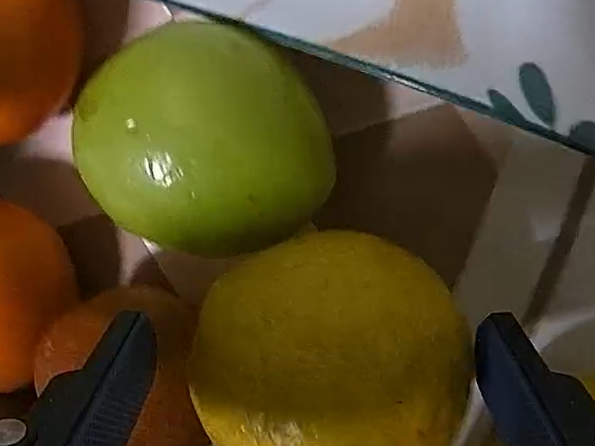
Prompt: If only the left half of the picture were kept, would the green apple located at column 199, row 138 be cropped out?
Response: No.

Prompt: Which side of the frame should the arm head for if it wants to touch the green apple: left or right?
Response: Left.

